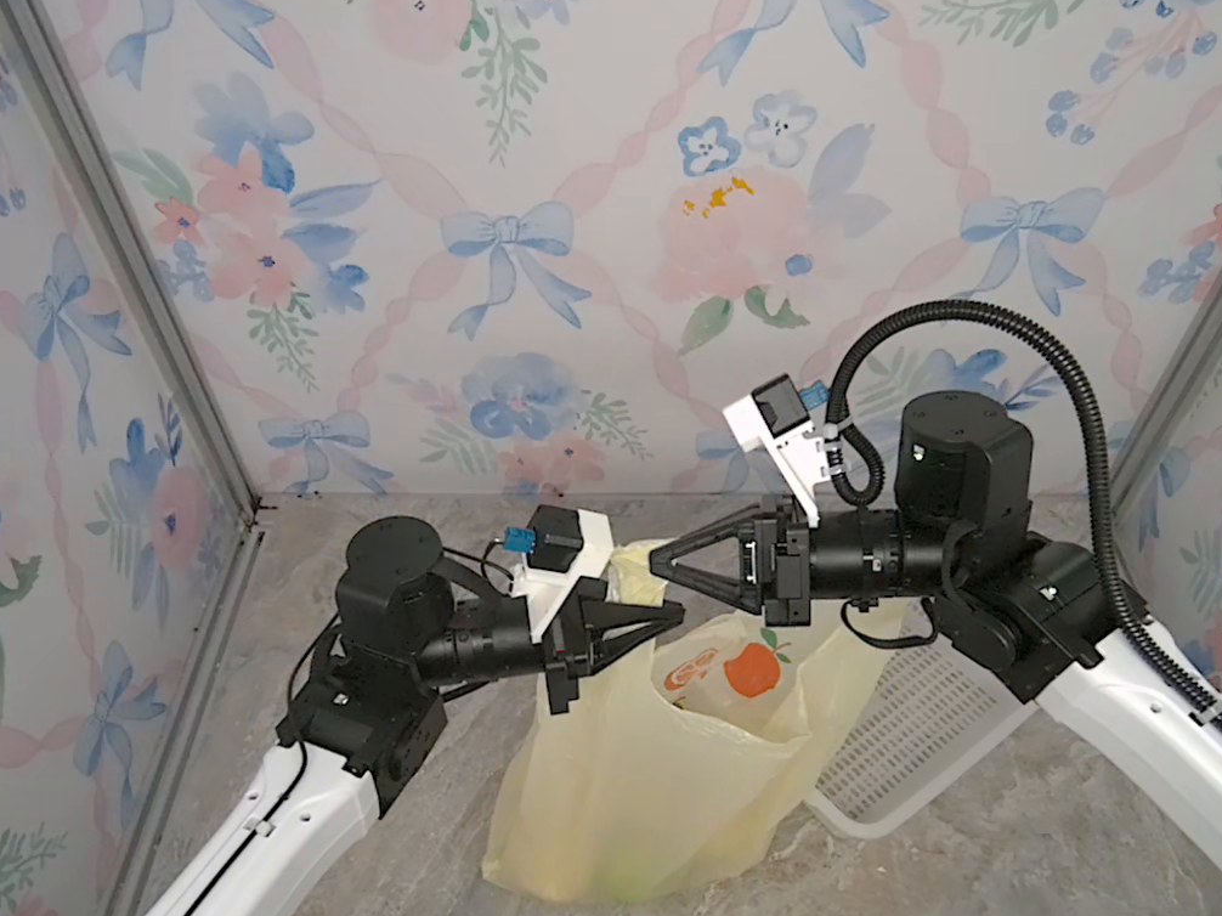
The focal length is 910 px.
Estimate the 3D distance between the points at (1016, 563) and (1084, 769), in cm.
57.6
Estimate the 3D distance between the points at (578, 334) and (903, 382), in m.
0.410
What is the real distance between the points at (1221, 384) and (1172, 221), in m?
0.211
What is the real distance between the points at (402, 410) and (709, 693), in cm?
55.5
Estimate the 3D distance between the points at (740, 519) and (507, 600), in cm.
15.8
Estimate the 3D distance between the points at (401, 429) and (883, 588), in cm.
80.3
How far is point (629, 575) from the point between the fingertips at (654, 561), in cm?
1.9
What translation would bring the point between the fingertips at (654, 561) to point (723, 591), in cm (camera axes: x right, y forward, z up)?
4.4, -1.8, -1.9
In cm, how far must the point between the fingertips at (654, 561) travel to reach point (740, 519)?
6.8
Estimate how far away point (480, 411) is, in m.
1.164
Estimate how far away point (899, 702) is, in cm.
103.1
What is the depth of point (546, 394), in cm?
114.9
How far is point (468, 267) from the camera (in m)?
1.017
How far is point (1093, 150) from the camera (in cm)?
91.2
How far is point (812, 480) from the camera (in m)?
0.565
